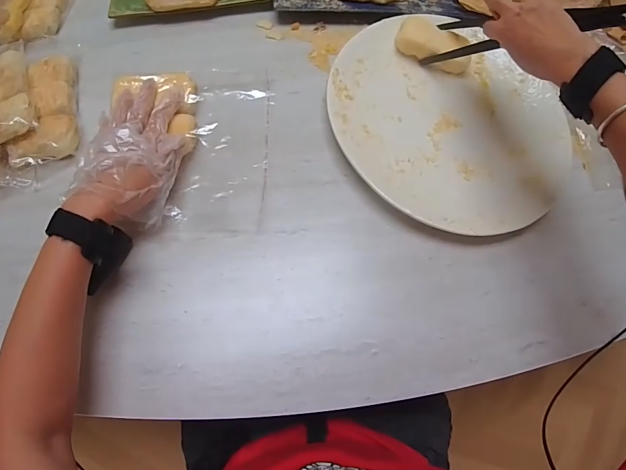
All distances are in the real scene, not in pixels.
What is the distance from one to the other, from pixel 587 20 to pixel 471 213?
8.88 inches

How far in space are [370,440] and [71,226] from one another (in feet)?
1.374

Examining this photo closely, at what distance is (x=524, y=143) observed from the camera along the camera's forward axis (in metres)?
0.465

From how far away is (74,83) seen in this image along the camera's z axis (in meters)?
0.446

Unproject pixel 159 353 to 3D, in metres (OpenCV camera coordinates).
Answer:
(-0.144, 0.114, 0.371)

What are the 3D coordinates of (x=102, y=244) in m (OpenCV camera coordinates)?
(-0.178, 0.010, 0.328)

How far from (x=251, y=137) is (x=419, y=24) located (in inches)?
10.04

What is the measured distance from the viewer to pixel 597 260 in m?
0.430

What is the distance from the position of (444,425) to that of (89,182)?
0.584 m

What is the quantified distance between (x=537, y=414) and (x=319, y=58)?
1.092m

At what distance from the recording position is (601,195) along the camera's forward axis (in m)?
0.458

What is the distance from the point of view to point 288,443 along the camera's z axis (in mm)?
455

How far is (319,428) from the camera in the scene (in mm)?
459

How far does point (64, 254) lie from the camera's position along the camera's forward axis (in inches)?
11.57

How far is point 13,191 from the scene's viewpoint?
0.405 metres

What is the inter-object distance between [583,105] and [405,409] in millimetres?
482

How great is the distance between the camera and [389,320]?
389mm

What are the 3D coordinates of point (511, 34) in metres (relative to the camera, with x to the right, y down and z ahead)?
(0.181, -0.178, 0.322)
